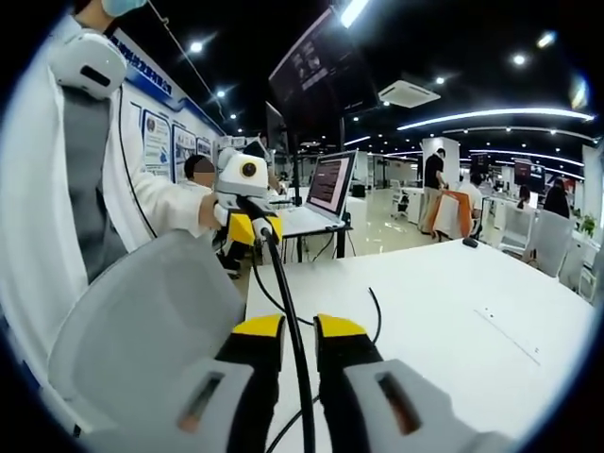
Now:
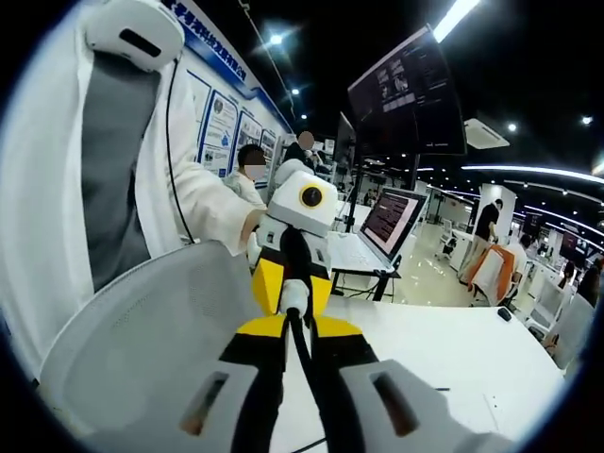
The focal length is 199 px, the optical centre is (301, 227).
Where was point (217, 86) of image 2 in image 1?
[146, 105]
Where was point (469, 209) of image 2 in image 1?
[415, 166]
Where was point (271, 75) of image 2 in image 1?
[195, 83]
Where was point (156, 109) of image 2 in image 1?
[111, 129]
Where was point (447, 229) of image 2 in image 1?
[397, 189]
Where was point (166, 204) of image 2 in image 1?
[132, 207]
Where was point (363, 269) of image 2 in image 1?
[316, 229]
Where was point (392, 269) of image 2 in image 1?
[342, 223]
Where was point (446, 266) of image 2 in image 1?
[405, 223]
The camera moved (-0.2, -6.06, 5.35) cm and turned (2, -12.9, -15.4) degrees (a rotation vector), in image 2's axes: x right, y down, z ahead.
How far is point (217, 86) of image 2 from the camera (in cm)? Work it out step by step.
Same point in image 1: (146, 105)
Lens distortion: too large to triangulate
Estimated depth ~ 171.5 cm
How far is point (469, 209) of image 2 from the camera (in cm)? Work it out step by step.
Same point in image 1: (415, 166)
Lens distortion: too large to triangulate
Estimated depth ~ 401.1 cm
